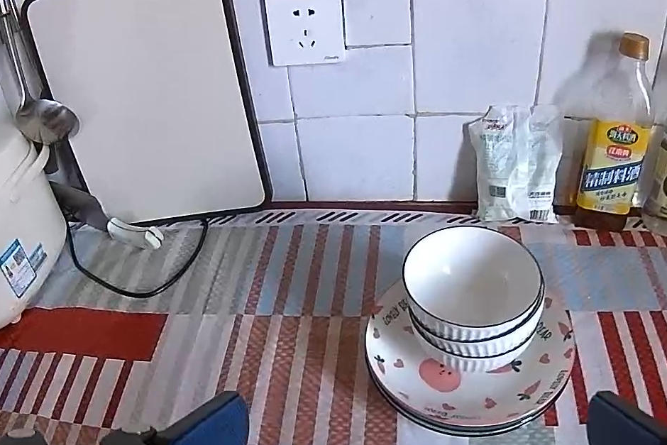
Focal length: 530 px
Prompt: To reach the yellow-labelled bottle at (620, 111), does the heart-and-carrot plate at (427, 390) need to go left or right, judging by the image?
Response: Right.

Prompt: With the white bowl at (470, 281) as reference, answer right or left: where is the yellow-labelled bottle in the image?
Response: Right.

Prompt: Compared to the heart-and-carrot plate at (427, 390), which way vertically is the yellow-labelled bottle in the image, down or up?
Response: Up.

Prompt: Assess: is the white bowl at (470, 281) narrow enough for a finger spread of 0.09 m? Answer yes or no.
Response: No.

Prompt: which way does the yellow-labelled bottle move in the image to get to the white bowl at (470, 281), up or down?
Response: Down.

